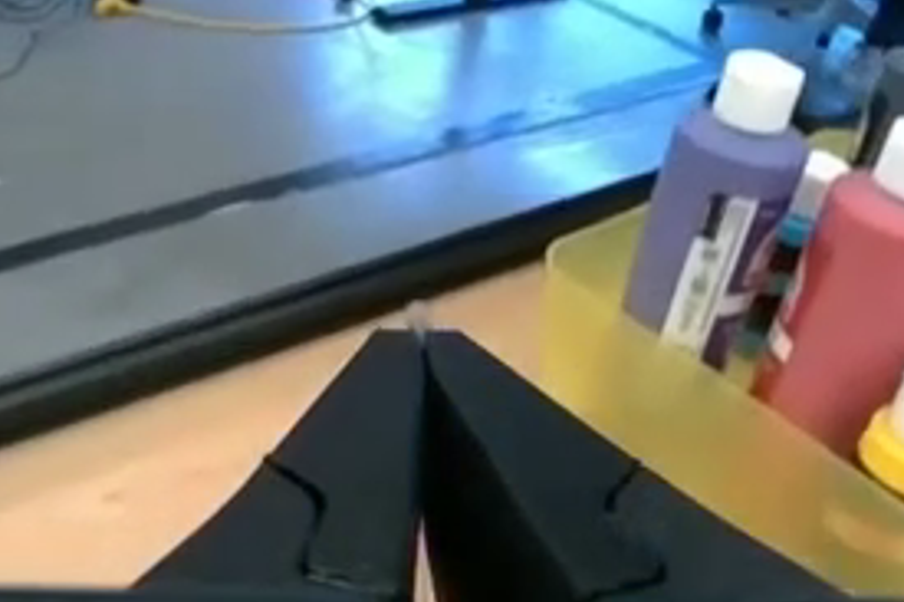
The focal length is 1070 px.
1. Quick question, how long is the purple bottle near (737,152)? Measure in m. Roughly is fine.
0.12 metres.
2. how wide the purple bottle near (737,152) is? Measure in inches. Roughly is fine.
2 inches.
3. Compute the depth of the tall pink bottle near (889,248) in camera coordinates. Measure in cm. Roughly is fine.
35 centimetres.
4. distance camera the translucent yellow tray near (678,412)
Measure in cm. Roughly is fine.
40 centimetres.
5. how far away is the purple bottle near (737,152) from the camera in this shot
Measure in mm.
386 millimetres.
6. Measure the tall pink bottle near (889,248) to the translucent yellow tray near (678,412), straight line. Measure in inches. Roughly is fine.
4 inches.
